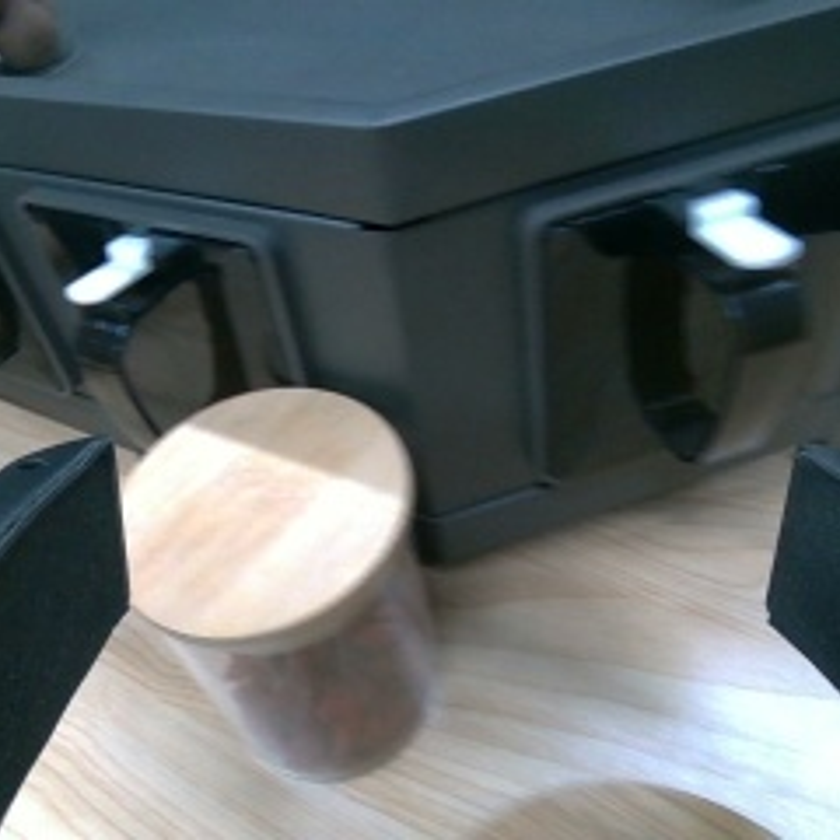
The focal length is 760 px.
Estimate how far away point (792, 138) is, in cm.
15.6
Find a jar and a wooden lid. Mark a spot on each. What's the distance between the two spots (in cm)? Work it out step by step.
Jar: at (278, 579), depth ≈ 15.0 cm
Wooden lid: at (271, 488), depth ≈ 16.7 cm
Offset across the image ≈ 1.7 cm
Depth offset = 16.7 − 15.0 = 1.7 cm
Distance = √(offset across the image² + depth offset²) = √(1.7² + 1.7²) = 2.4 cm
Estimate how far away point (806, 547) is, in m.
0.089
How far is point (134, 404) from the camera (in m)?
0.190
